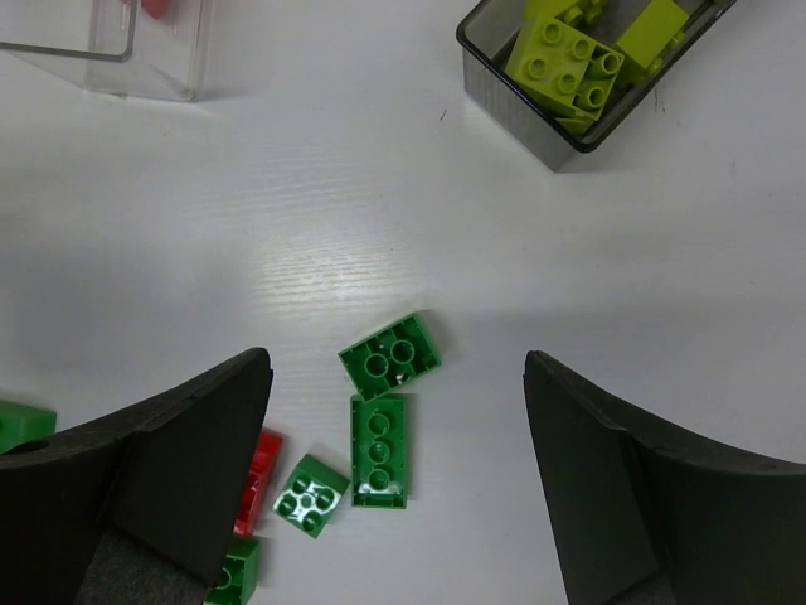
Input: Seen from the camera, does reaching the small green brick at [23, 422] from its right put the hand between the green lego at [398, 353] and the small green brick at [23, 422]?
Output: yes
Input: Which side should I shove the small green brick at [23, 422] from, right or left, so it slides out of the frame across the more distant side edge?
Output: left
